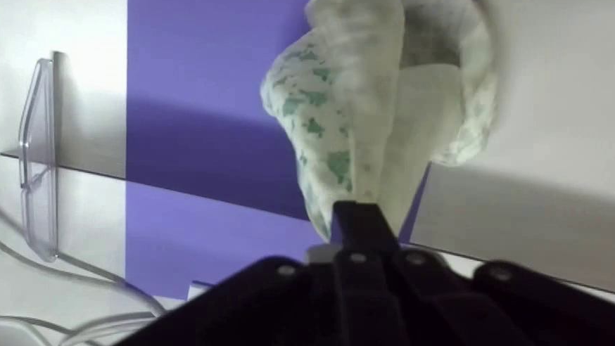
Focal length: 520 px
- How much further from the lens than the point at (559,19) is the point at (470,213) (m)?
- About 0.071 m
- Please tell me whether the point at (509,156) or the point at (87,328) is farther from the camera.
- The point at (87,328)
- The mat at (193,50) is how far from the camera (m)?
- About 0.406 m
